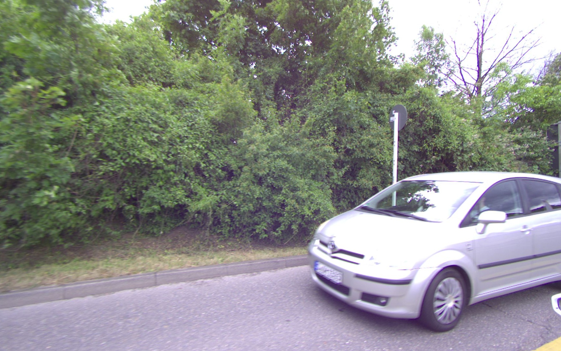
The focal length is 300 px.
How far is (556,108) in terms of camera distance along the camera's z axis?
12.2 m

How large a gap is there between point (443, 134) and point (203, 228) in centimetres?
729

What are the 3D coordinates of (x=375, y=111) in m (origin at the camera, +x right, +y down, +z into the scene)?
(2.86, -1.85, 8.93)

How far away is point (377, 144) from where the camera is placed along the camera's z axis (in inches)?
312

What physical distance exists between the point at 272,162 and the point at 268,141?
479mm

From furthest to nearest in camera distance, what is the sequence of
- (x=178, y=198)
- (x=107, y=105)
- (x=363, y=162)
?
(x=363, y=162) > (x=178, y=198) > (x=107, y=105)

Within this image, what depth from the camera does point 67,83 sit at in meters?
5.43

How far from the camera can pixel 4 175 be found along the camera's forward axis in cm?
367

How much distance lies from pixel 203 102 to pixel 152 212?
256 cm

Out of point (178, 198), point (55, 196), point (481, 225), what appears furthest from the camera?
point (178, 198)

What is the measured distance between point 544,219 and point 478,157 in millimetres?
7099

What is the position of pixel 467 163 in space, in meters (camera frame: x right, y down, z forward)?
(6.35, -0.40, 10.07)

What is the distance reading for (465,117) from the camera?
10257 millimetres

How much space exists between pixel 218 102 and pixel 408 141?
19.9ft

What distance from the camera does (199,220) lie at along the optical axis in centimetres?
632

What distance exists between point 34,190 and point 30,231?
21.6 inches

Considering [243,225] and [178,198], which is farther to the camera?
[243,225]

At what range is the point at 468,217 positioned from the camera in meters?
3.29

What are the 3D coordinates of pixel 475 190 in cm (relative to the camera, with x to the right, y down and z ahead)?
(317, 24, 479)

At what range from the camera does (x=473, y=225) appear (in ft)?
10.8

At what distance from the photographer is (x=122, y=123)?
4900mm

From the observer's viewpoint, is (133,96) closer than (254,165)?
Yes

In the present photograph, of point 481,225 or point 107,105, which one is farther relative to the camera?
point 107,105
